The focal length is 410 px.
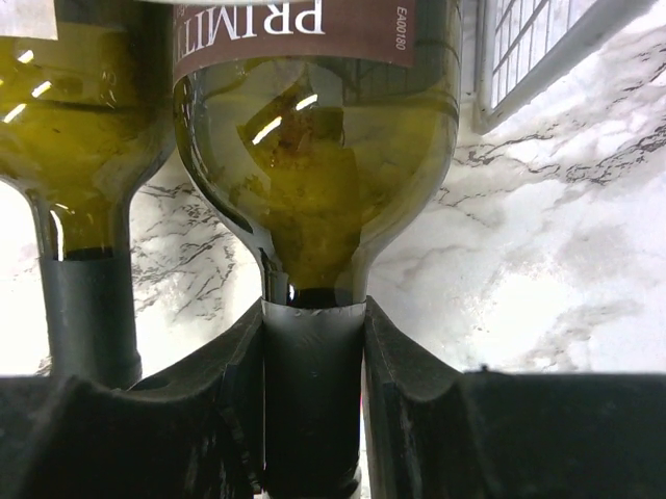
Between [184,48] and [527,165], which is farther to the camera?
[527,165]

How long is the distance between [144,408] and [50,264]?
0.111 m

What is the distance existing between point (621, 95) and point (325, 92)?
0.402ft

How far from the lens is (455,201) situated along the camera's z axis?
16.2 centimetres

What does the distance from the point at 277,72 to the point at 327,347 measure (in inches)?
2.80

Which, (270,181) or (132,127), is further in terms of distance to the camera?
(132,127)

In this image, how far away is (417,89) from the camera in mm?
95

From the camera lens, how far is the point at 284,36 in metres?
0.086

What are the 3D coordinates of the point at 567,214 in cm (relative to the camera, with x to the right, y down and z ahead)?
(8.9, -1.5, 15.6)

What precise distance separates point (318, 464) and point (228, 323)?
3.47 inches

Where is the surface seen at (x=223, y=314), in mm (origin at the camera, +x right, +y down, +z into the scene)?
(-52, 29, 187)

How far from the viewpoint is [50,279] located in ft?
0.437

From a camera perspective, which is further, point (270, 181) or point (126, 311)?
point (126, 311)

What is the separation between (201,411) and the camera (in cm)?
6.6

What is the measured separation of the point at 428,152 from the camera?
0.334ft

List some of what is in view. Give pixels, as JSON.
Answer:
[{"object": "rack", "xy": [520, 42]}]

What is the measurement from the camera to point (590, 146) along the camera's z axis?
151mm

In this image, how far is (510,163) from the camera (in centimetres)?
15.6
